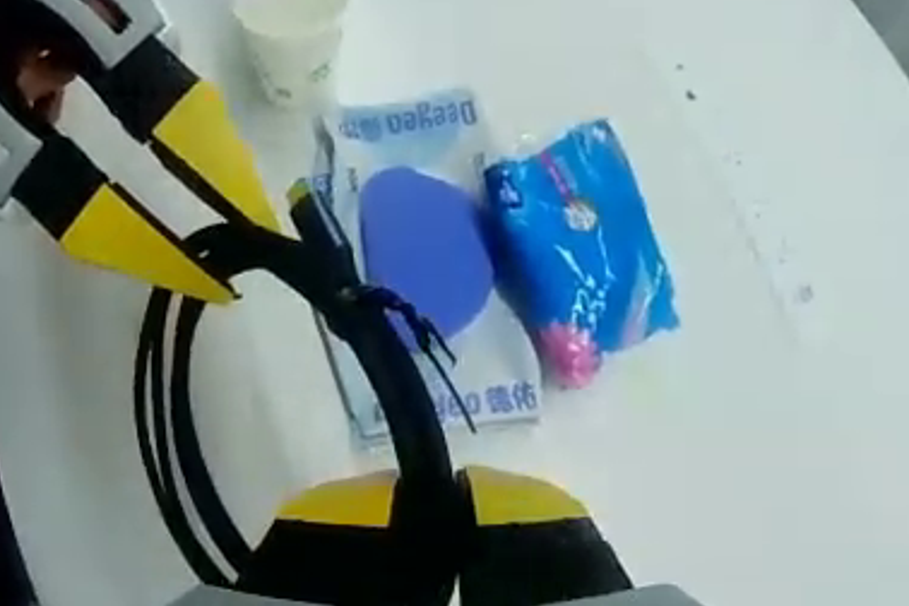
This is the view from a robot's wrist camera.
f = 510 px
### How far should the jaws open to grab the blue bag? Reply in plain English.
Something like 8.9 cm.

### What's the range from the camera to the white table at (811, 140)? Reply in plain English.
Around 40.3 cm.

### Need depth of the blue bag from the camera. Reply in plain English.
Close to 26.2 cm.

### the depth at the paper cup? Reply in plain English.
I'd estimate 26.0 cm.

